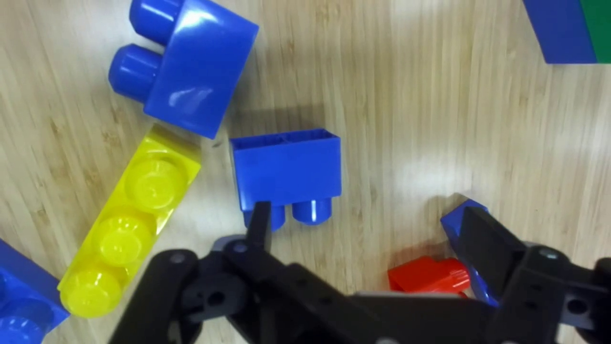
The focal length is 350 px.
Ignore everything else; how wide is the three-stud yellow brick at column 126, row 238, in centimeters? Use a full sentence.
The breadth of the three-stud yellow brick at column 126, row 238 is about 3.2 cm.
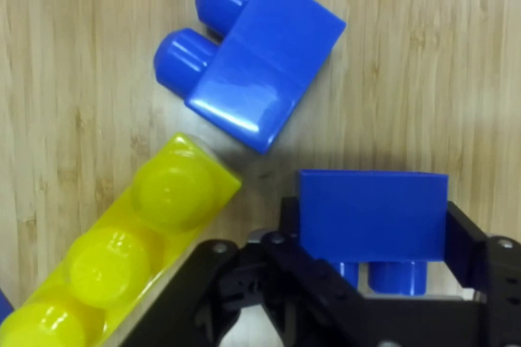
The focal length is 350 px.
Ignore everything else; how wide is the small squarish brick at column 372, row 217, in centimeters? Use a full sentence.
The breadth of the small squarish brick at column 372, row 217 is about 6.0 cm.
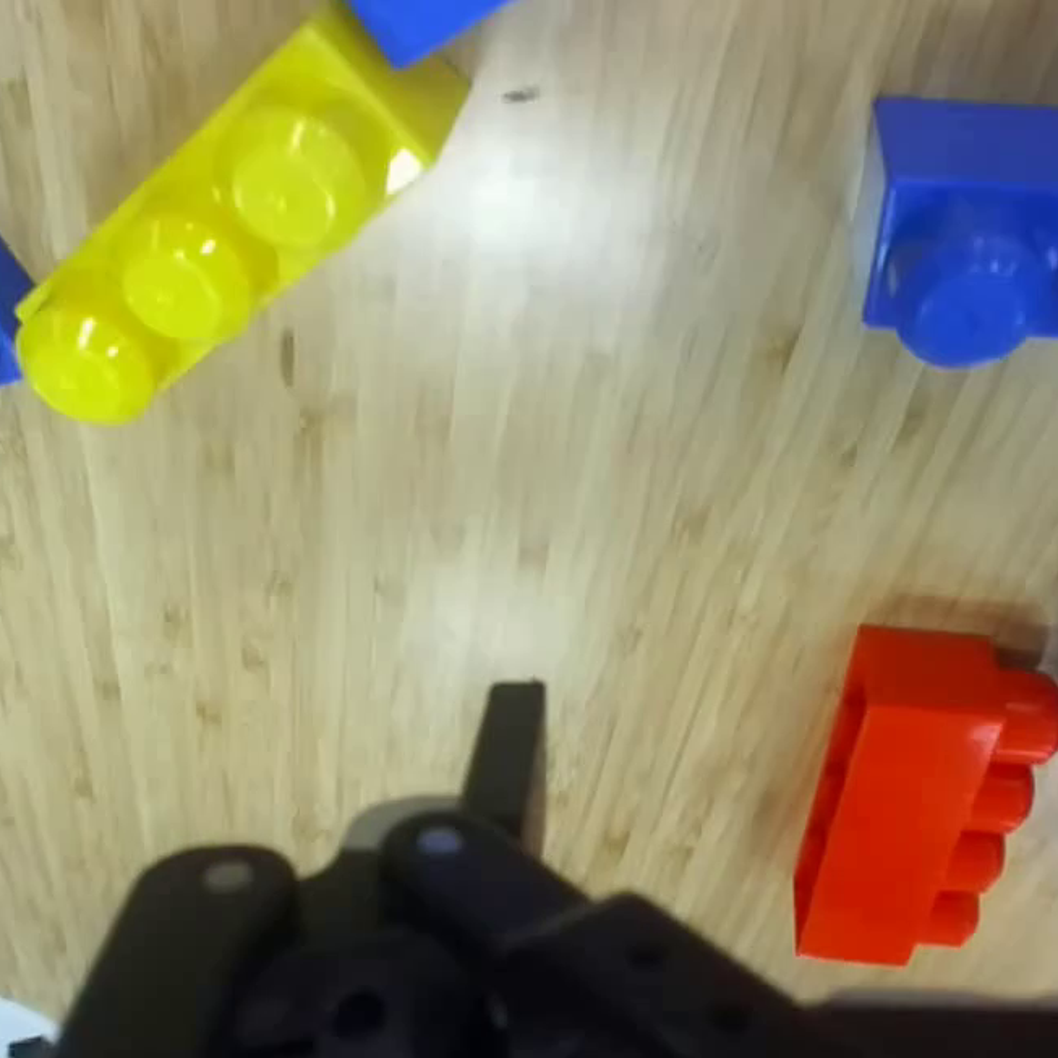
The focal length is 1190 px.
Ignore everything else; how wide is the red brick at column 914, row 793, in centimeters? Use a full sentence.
The breadth of the red brick at column 914, row 793 is about 5.8 cm.
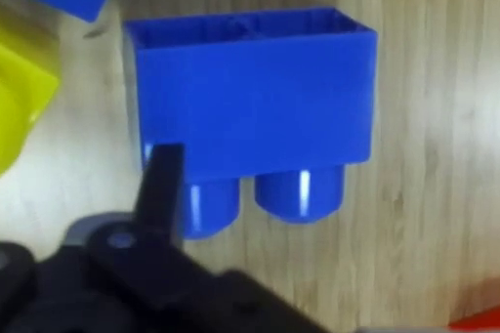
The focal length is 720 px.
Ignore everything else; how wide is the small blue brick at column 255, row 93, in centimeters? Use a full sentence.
The breadth of the small blue brick at column 255, row 93 is about 6.1 cm.
